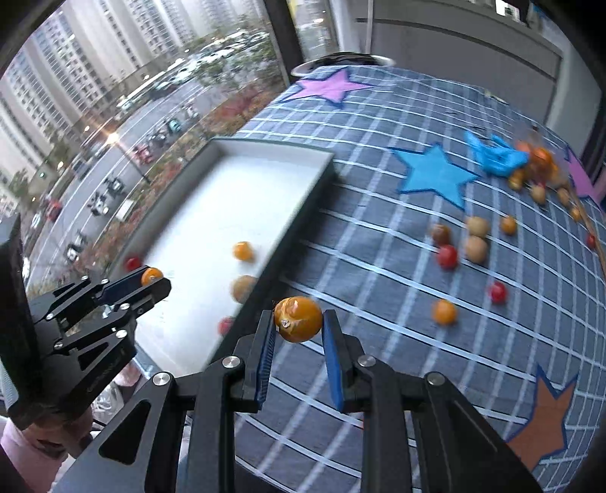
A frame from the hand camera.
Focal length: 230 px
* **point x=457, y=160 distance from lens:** 24.4 centimeters
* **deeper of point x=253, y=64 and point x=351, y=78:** point x=253, y=64
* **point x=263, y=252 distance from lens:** 23.6 centimeters
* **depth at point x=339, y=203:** 24.8 centimeters
